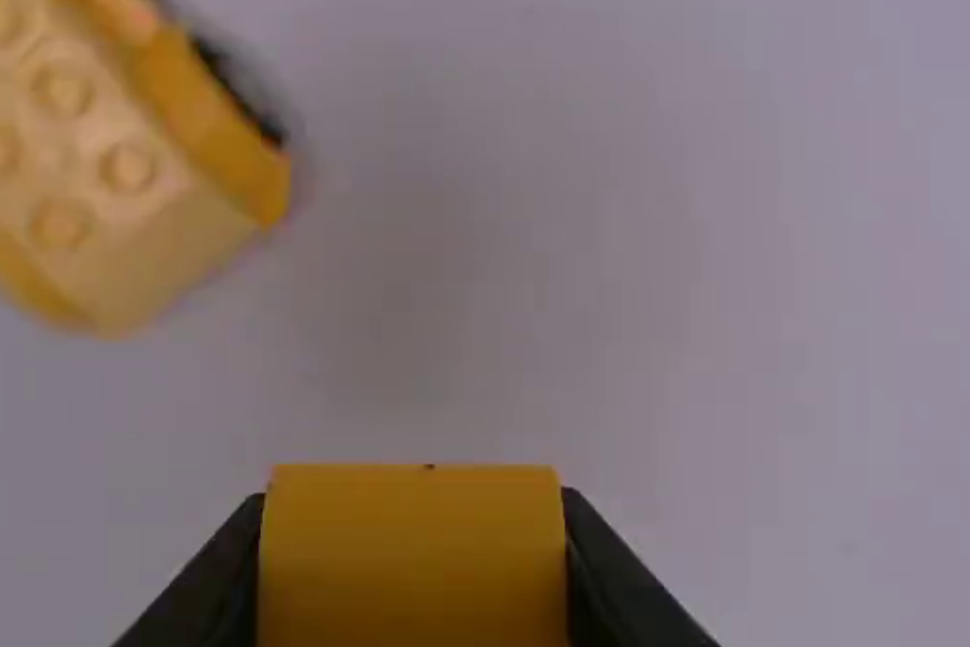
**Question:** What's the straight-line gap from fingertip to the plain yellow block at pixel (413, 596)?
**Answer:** 18 mm.

